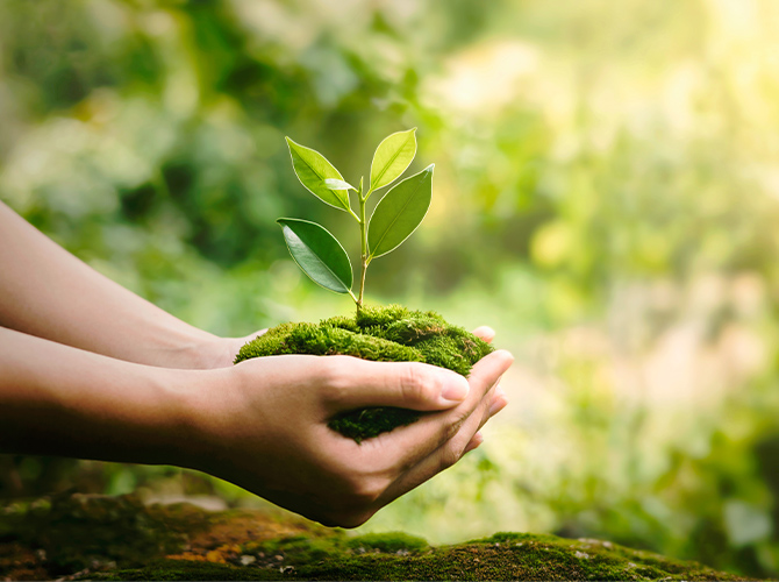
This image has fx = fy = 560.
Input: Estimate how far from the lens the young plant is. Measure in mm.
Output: 304
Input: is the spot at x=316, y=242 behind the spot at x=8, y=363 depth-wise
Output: yes
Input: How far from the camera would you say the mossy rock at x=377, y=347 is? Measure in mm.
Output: 263
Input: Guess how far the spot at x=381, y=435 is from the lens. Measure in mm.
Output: 246
